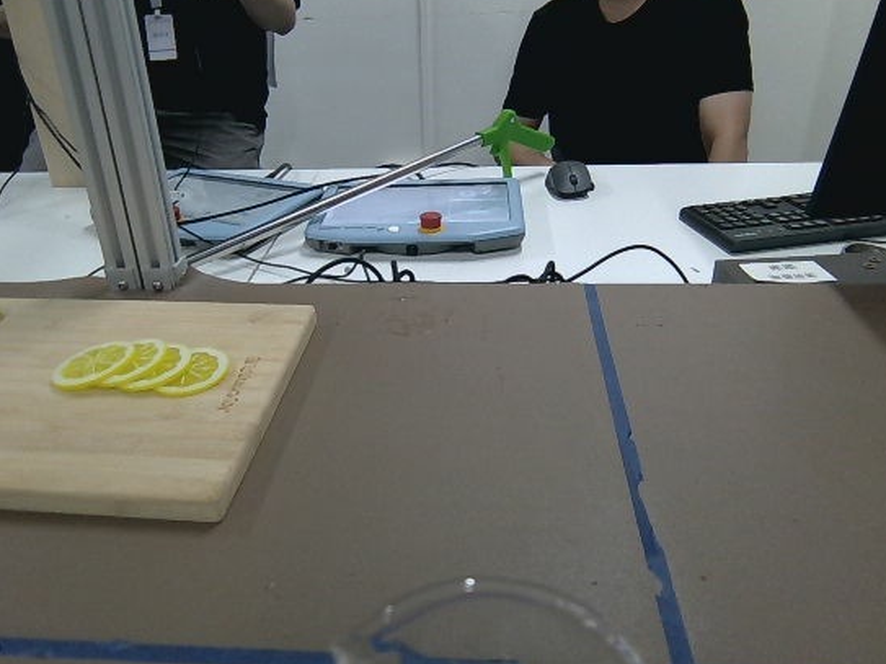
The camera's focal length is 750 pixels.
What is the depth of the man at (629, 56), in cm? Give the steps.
Physical span ≈ 47.5 cm
Opposite edges: (518, 56), (749, 56)
Apparent span = 749 - 518 = 231 px
Depth = focal length × physical span / apparent span = 750 × 47.5 / 231 = 154.2 cm
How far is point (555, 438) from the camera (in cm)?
48.7
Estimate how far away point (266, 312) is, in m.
0.61
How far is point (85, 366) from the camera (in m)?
0.54
